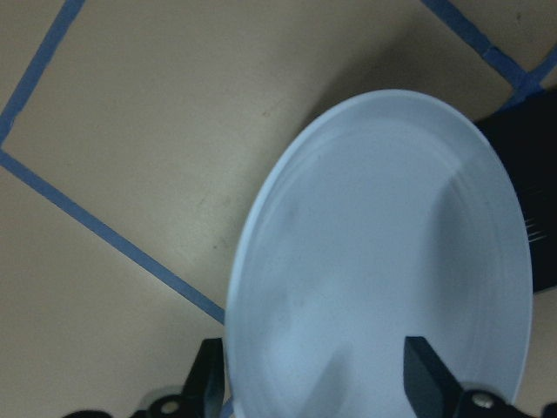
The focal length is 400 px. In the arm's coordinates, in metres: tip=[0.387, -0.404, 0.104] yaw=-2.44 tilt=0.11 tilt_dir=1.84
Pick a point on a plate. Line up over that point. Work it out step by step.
Plate: at (384, 235)
Where the gripper would land: (309, 308)
Error right in the image: about 0.042 m
Error up in the image: about 0.029 m
Image right, in the arm's axes = (cos(yaw), sin(yaw)) = (cos(-2.44), sin(-2.44)) = (-0.764, -0.645)
Image up, in the arm's axes = (-sin(yaw), cos(yaw)) = (0.645, -0.764)
Move = error right * image right + error up * image up = 0.042 * (-0.764, -0.645) + 0.029 * (0.645, -0.764) = (-0.013, -0.049) m
Goal = tip + move = (0.387, -0.404) + (-0.013, -0.049) = (0.374, -0.453) m
Distance to move = sqrt((-0.013)^2 + (-0.049)^2) = 0.051 m
Lined up before the move (within 0.02 m)? 0.051 >= 0.02, so no
